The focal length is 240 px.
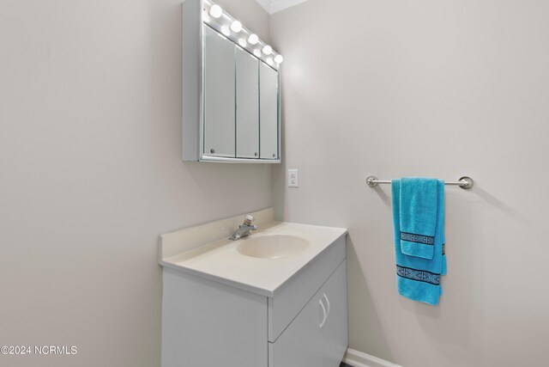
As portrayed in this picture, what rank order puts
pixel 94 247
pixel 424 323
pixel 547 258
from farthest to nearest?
pixel 424 323 → pixel 547 258 → pixel 94 247

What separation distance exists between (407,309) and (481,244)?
481 millimetres

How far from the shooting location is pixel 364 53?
4.36ft

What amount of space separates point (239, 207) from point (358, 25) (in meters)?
1.24

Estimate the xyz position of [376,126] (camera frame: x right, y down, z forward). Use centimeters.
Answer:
(56, -31, 130)

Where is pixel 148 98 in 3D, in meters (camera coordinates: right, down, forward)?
(-0.49, -0.33, 0.93)

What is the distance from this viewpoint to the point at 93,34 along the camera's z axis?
0.77 m

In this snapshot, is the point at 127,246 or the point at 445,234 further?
the point at 445,234

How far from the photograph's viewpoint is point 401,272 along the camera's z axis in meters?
1.19

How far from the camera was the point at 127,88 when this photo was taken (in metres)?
0.86

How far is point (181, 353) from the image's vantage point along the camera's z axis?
90 cm

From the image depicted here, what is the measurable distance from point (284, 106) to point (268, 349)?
1342 millimetres

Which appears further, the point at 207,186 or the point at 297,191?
the point at 297,191

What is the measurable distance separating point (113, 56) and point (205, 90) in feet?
1.09

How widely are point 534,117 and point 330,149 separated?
0.87 m

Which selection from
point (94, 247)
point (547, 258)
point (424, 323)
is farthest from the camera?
point (424, 323)

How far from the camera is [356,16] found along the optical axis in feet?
4.42

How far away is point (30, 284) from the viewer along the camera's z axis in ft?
2.12

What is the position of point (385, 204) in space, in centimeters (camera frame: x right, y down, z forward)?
(60, 11, 129)

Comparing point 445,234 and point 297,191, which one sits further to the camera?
point 297,191

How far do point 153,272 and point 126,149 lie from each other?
488 millimetres

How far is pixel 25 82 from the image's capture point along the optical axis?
0.64 metres

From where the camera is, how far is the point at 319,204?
1475 mm
